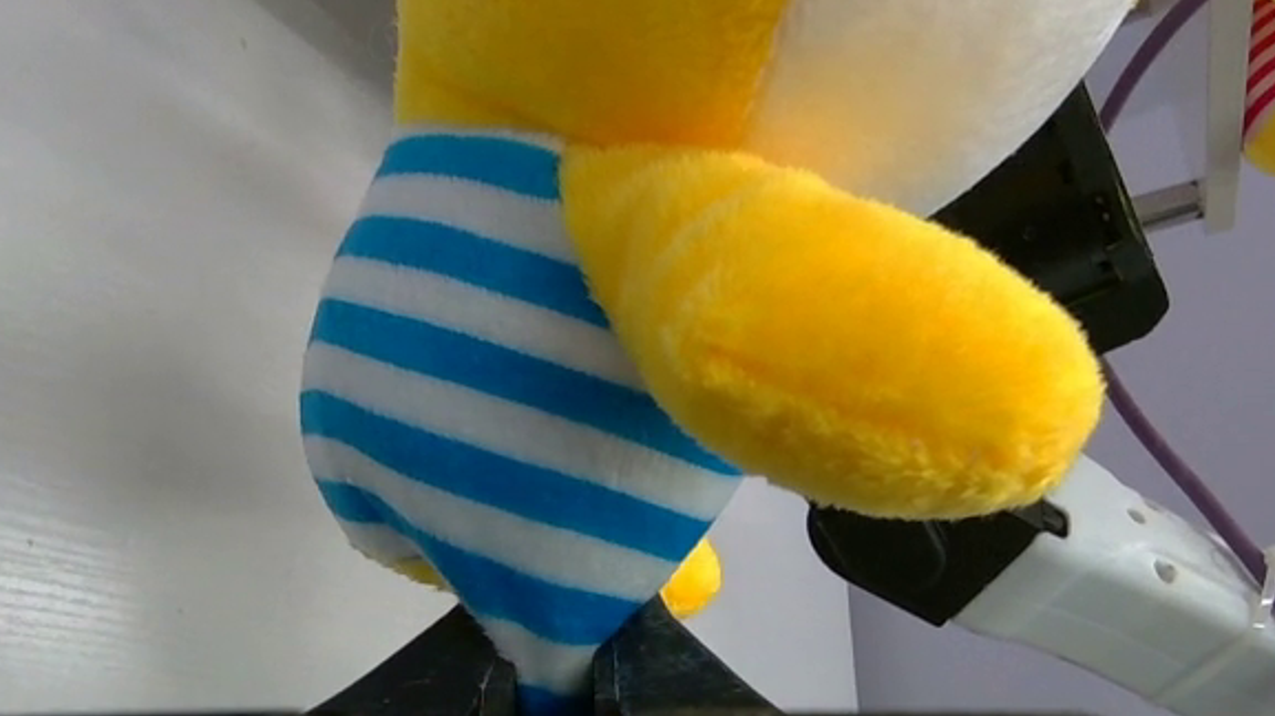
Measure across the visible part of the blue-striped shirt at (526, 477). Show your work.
True size ≈ 5.7 cm
Edge pixels: (369, 193), (612, 632)
Apparent size = √((612 − 369)² + (632 − 193)²) = 502 px
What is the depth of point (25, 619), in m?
0.239
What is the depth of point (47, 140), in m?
0.267
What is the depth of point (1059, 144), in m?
0.214
